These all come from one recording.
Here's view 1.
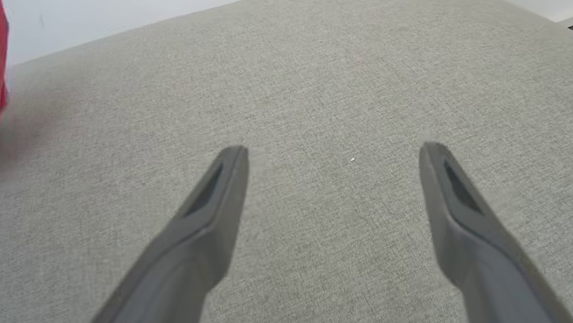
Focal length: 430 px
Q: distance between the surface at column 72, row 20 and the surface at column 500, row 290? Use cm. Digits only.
73.2

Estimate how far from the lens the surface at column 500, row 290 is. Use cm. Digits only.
6.7

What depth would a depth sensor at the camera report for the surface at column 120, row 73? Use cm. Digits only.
39.1

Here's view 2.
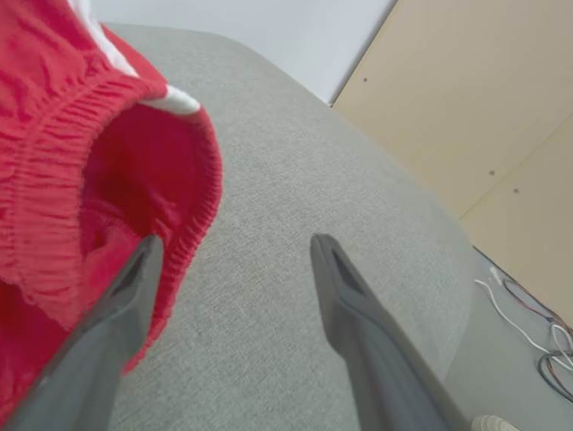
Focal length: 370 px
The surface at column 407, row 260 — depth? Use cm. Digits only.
34.9

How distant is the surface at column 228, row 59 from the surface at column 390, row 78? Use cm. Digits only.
84.0

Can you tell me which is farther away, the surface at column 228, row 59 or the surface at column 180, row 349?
surface at column 228, row 59

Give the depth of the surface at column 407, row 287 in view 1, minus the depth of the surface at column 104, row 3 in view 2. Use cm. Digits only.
-35.1

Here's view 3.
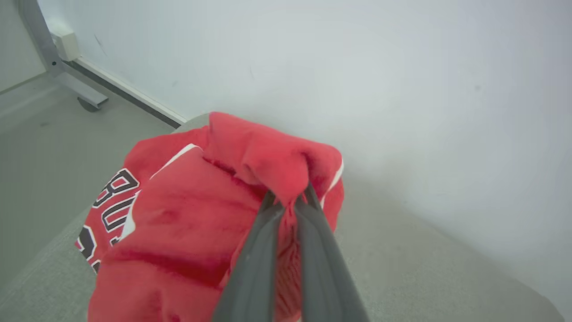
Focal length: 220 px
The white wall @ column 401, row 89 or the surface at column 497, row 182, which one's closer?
white wall @ column 401, row 89

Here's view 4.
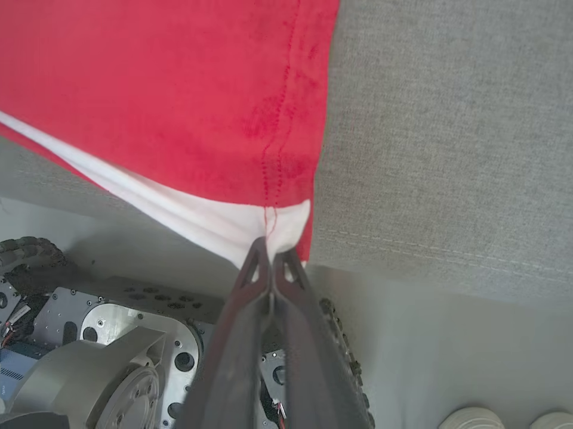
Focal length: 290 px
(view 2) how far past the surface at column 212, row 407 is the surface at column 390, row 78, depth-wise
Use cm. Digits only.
103.8

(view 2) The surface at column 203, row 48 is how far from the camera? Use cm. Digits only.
46.5

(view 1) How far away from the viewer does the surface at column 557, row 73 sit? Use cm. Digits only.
27.9

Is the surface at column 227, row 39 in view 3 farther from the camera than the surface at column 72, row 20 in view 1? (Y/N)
N

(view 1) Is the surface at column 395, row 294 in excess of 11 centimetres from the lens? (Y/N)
Y

